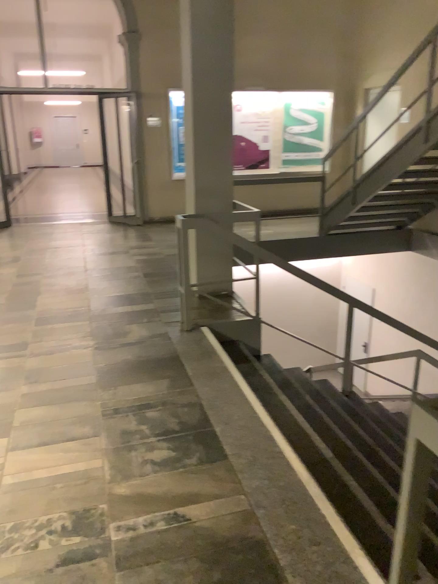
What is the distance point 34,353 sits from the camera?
344cm

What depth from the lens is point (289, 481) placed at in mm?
2168

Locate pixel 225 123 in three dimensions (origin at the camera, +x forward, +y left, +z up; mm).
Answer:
(4223, -68, 1419)

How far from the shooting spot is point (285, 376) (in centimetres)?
386

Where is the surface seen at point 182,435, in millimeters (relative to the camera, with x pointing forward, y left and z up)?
(2490, 183, -774)

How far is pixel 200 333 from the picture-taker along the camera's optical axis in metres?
3.79

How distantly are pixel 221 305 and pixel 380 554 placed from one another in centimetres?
266

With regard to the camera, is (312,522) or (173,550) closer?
(173,550)

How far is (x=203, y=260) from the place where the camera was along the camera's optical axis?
442 centimetres

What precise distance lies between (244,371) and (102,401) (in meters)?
1.05

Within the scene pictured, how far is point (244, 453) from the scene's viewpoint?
7.69 feet

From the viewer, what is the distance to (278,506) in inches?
79.3

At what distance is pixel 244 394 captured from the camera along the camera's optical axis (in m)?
2.90

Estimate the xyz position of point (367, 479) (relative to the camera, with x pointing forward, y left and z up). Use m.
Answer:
(2.64, -0.81, -1.06)

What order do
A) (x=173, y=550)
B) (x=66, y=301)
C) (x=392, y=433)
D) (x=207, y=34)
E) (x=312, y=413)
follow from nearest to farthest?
(x=173, y=550)
(x=312, y=413)
(x=392, y=433)
(x=207, y=34)
(x=66, y=301)

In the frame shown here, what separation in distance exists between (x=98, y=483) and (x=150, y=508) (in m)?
0.29

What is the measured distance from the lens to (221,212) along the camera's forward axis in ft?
14.6

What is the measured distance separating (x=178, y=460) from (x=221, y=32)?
3.39m

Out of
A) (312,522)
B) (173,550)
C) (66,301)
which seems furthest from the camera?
(66,301)

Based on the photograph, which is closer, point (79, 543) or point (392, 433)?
point (79, 543)

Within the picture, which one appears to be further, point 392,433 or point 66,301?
point 66,301

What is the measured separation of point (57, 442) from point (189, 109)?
305cm

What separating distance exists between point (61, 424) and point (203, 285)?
82.0 inches
